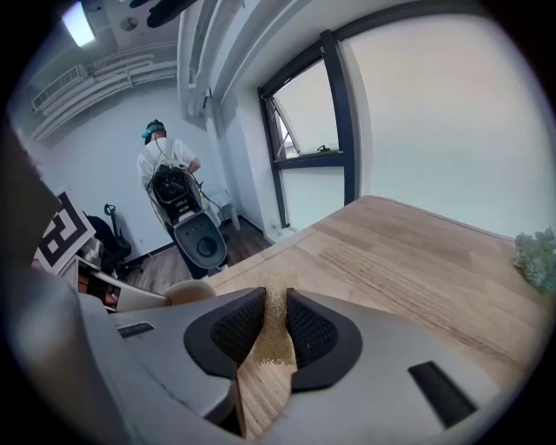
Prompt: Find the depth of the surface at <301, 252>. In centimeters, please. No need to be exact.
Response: 26 centimeters

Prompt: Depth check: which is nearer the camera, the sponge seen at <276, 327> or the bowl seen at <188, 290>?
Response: The sponge

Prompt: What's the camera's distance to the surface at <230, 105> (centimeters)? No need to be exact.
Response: 116 centimeters

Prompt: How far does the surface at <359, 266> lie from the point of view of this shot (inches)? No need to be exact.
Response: 8 inches

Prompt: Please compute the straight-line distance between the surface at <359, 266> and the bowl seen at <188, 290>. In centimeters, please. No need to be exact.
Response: 27 centimeters

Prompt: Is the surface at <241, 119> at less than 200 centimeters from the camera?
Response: Yes

